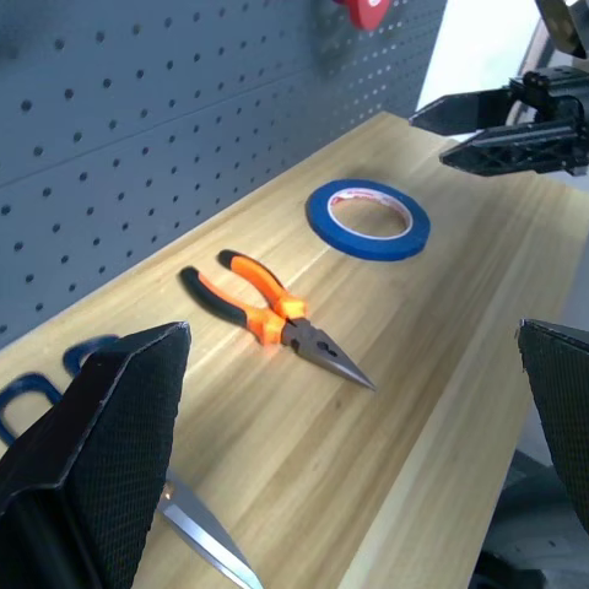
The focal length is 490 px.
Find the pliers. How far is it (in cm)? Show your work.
Location: (281, 324)
Edge pixels: (269, 343), (297, 297)
Size in the image = sqrt((297 - 269)**2 + (343 - 297)**2) = 54 px
Physical size ~ 3.8 cm
Depth = focal length * physical size / size in the image = 490 * 3.8 / 54 = 34.5 cm
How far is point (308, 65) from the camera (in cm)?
43.3
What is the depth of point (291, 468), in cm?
27.3
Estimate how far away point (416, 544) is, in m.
0.255
